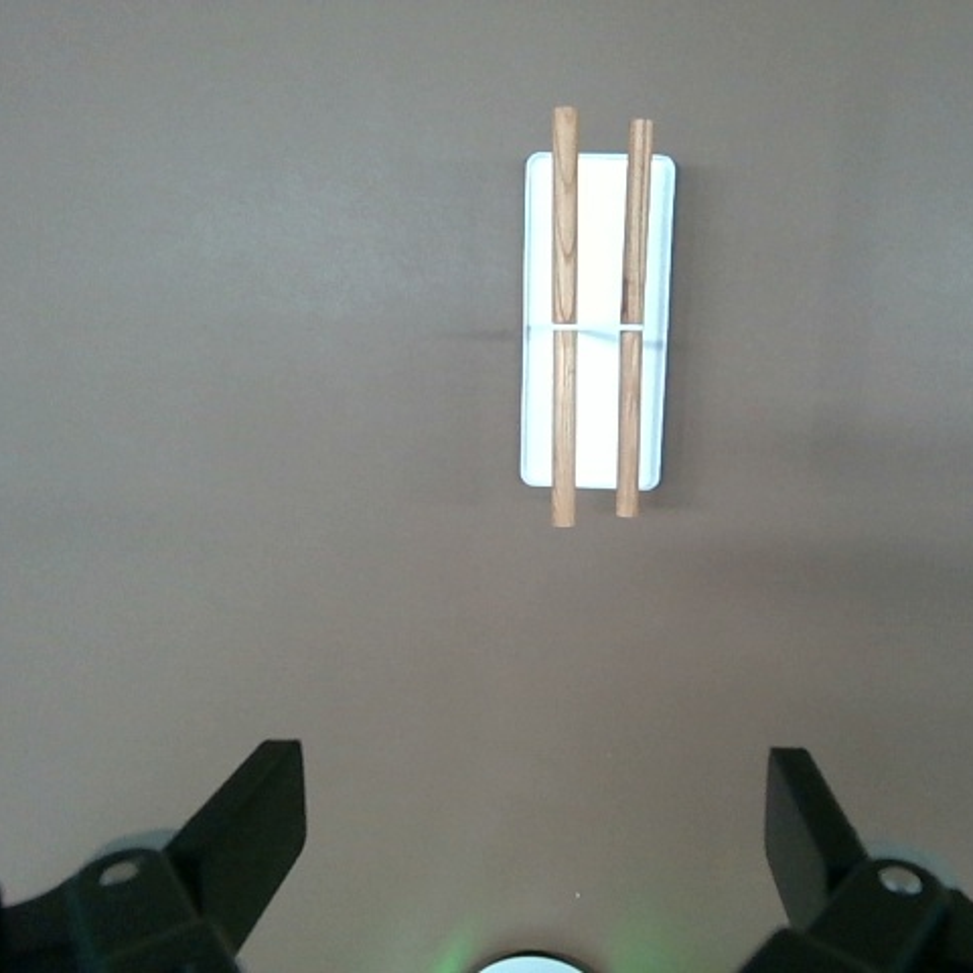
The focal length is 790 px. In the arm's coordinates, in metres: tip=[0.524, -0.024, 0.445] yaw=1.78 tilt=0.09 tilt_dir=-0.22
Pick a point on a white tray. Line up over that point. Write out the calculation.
White tray: at (601, 244)
Where the gripper would land: (593, 484)
Error right in the image ≈ 0.009 m
Error up in the image ≈ 0.166 m
Image right, in the arm's axes = (cos(yaw), sin(yaw)) = (cos(1.78), sin(1.78)) = (-0.208, 0.978)
Image up, in the arm's axes = (-sin(yaw), cos(yaw)) = (-0.978, -0.208)
Move = error right × image right + error up × image up = 0.009 × (-0.208, 0.978) + 0.166 × (-0.978, -0.208) = (-0.164, -0.026) m
Goal = tip + move = (0.524, -0.024) + (-0.164, -0.026) = (0.360, -0.050) m
Length of the move = √((-0.164)² + (-0.026)²) = 0.166 m
Lined up already (within 0.02 m)? 0.166 ≥ 0.02, so no
